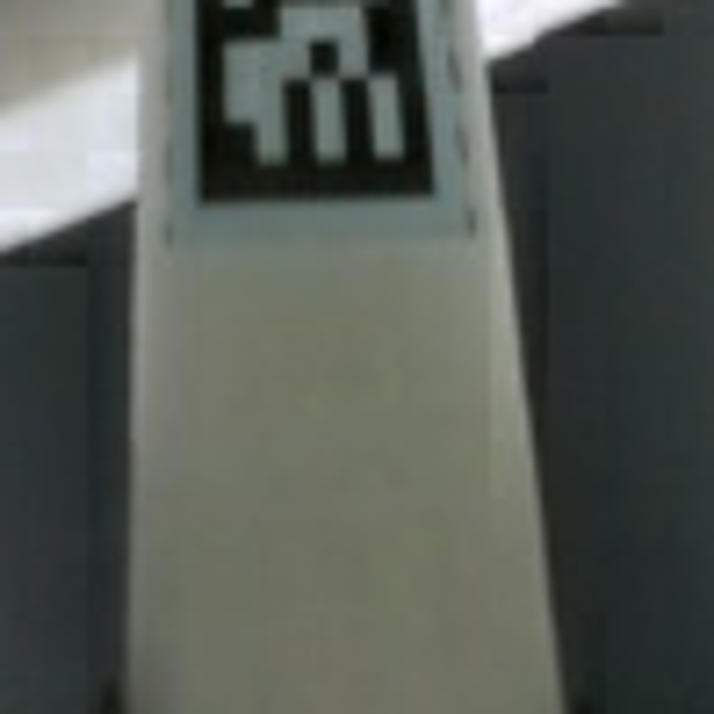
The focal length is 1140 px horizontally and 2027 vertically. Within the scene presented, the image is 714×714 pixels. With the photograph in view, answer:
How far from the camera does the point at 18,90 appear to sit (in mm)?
230

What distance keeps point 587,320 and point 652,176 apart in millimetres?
32

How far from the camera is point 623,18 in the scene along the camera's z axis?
0.272 meters

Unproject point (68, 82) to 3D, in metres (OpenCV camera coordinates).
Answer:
(-0.059, -0.031, 0.228)

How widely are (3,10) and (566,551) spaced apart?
7.90 inches

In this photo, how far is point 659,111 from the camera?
286 millimetres

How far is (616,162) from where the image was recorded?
29.2 centimetres

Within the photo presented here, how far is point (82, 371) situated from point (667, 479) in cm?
17.4

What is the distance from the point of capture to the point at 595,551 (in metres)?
0.363

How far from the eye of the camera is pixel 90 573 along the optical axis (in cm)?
33.6

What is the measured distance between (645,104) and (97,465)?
0.511 feet

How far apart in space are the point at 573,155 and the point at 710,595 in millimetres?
130

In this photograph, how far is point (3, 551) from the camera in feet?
1.073

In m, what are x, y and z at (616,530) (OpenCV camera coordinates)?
(0.079, 0.029, 0.360)

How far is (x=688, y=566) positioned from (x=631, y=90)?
12.2 centimetres

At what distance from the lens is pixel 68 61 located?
0.757 ft

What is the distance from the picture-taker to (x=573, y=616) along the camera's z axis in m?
0.377

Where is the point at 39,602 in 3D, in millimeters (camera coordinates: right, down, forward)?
(-95, 41, 339)
